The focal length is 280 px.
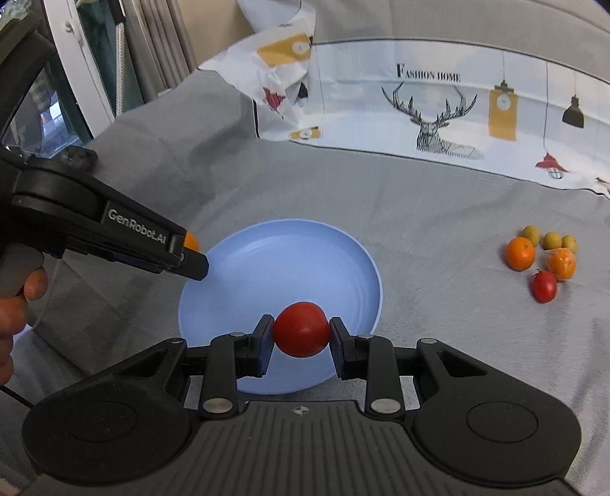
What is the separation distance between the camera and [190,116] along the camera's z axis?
13.86 inches

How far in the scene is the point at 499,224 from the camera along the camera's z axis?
30.0cm

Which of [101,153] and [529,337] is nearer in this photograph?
[529,337]

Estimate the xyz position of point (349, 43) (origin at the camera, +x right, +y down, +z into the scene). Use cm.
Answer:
(9.1, -41.8, 44.2)

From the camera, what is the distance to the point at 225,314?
27.6cm

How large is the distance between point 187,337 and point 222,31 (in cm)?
92.2

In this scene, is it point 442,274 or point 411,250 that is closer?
point 442,274

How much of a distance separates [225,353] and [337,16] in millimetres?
607

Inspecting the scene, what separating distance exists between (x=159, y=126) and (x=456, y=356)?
0.401 m

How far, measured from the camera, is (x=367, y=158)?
1.434 ft

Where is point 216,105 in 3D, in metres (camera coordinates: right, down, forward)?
(-0.133, -0.233, 0.383)

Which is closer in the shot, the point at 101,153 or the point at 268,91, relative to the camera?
the point at 101,153

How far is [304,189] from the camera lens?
1.322ft

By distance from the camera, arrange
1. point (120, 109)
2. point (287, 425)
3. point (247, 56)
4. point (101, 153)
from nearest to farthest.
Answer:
point (287, 425) < point (101, 153) < point (247, 56) < point (120, 109)

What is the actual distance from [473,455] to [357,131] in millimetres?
536

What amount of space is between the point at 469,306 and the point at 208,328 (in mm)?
257

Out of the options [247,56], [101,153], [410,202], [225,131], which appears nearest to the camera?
[101,153]

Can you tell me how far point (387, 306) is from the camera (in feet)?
0.860

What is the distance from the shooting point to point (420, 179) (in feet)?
1.254

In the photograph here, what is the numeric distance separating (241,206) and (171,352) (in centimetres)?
33.4

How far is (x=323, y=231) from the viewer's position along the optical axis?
0.312 m

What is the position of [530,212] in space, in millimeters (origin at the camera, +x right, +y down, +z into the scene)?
(315, -61, 299)

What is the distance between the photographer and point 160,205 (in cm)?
32.4
